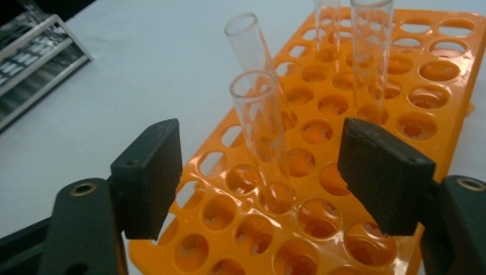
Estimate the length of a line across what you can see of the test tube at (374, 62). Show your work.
Actual size ≈ 1.5 cm
Edge pixels: (353, 62), (387, 62)
Size in the image = 387 - 353 = 34 px
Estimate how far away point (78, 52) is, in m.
0.38
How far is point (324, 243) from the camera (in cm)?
10.9
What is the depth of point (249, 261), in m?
0.11
